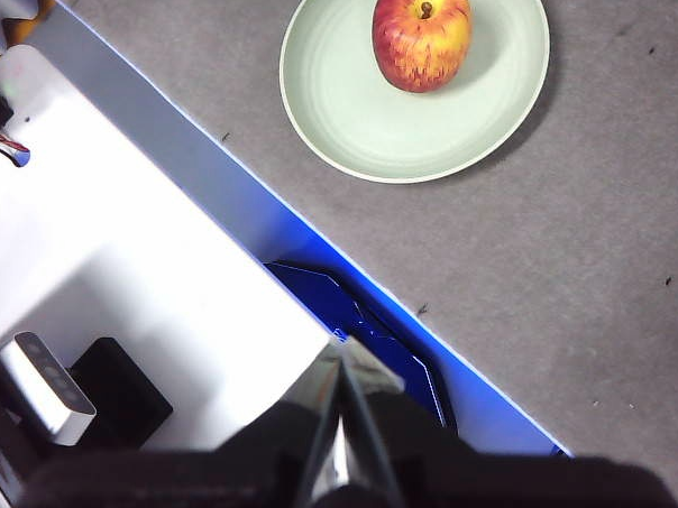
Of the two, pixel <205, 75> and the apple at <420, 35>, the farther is pixel <205, 75>.
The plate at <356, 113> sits forty-one centimetres from the camera.
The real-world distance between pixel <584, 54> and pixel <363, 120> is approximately seventeen centimetres.
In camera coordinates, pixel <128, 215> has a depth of forty-three centimetres.
